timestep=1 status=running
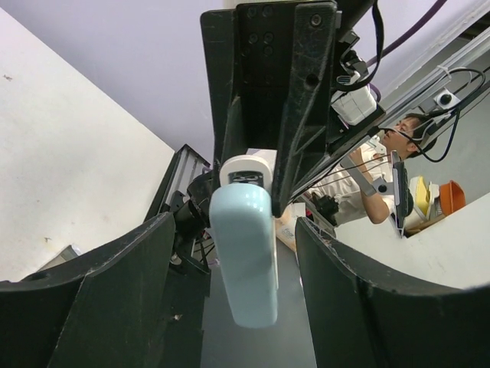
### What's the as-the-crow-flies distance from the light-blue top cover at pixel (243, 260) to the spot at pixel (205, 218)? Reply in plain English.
Looks like 41 cm.

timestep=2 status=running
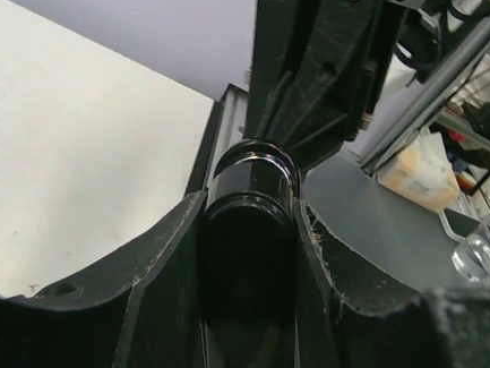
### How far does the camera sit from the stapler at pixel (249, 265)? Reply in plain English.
I'd estimate 9 cm.

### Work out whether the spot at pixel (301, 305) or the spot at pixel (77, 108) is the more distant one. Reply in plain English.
The spot at pixel (77, 108) is more distant.

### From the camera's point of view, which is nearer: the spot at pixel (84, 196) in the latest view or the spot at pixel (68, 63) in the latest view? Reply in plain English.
The spot at pixel (84, 196) in the latest view, by the look of it.

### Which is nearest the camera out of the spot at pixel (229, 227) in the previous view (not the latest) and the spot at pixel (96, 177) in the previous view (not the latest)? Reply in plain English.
Pretty sure it's the spot at pixel (229, 227) in the previous view (not the latest).

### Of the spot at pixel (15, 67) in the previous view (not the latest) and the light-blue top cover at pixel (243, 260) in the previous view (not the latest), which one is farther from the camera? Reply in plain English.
It would be the spot at pixel (15, 67) in the previous view (not the latest).

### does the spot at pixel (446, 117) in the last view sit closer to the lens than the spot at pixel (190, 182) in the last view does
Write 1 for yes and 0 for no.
0

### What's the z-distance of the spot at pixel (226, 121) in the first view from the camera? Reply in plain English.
Somewhere near 19 cm.

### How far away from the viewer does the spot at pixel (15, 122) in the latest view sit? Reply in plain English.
Roughly 53 cm.

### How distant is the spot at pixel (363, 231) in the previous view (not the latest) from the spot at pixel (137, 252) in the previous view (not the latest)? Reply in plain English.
It's about 287 cm.

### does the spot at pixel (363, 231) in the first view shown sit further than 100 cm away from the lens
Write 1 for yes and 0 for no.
1

